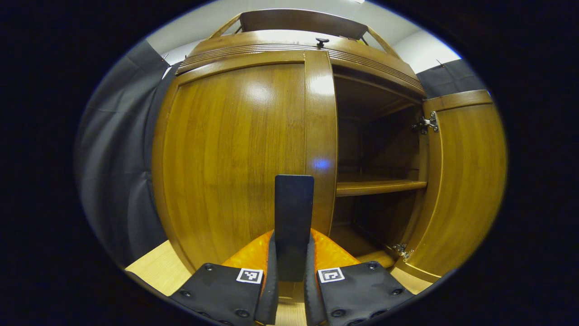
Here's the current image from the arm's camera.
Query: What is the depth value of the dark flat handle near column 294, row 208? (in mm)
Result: 120
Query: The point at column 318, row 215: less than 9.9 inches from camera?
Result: yes
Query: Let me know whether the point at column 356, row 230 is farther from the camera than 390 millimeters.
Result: yes
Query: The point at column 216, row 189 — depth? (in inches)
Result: 7
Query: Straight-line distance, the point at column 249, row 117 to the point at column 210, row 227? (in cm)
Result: 19
